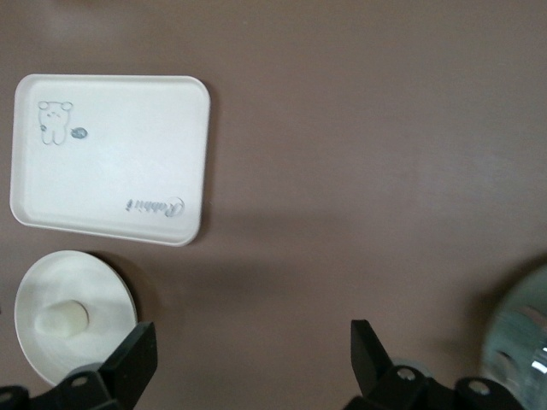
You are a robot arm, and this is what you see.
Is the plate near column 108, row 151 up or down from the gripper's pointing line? Up.
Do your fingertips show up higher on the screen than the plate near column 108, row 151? No.
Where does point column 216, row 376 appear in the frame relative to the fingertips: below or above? Below.
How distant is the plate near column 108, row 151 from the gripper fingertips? 39.2 centimeters.
